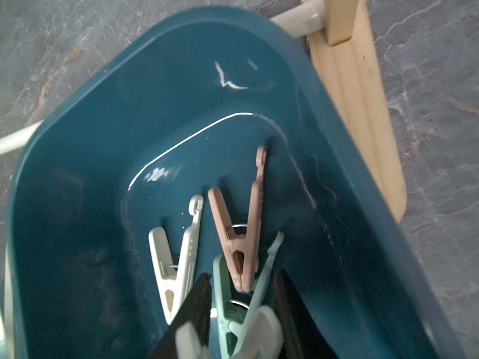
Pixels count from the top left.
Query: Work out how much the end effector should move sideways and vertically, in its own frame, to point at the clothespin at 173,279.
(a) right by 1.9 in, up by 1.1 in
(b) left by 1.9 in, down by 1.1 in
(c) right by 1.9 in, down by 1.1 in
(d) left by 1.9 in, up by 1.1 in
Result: b
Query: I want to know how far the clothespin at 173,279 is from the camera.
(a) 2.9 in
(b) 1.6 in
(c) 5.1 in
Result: c
